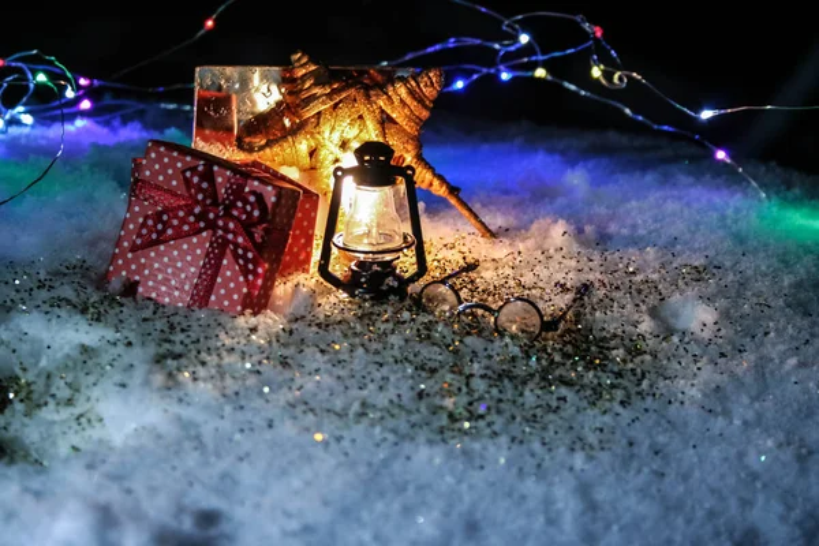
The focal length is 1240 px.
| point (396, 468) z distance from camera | 86 cm |
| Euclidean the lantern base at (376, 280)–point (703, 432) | 30 cm |
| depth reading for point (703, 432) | 91 cm |
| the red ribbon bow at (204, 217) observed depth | 102 cm |
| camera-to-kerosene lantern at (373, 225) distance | 106 cm |
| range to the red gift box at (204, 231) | 102 cm |
